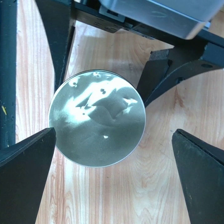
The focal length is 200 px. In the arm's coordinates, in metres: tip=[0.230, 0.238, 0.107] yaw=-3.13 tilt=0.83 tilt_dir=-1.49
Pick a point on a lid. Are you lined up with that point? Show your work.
Lid: pixel (97, 119)
Where the gripper would land, going straight down: (114, 130)
Error right in the picture: about -0.014 m
Error up in the picture: about 0.010 m
Picture right, in the arm's axes = (cos(yaw), sin(yaw)) = (cos(-3.13), sin(-3.13)) = (-1.000, -0.012)
Picture up, in the arm's axes = (-sin(yaw), cos(yaw)) = (0.012, -1.000)
Move = error right * picture right + error up * picture up = -0.014 * (-1.000, -0.012) + 0.010 * (0.012, -1.000) = (0.014, -0.010) m
Goal = tip + move = (0.230, 0.238) + (0.014, -0.010) = (0.244, 0.228) m
Distance to move = sqrt(0.014^2 + (-0.010)^2) = 0.017 m
Lined up (within 0.02 m)? 0.017 < 0.02, so yes
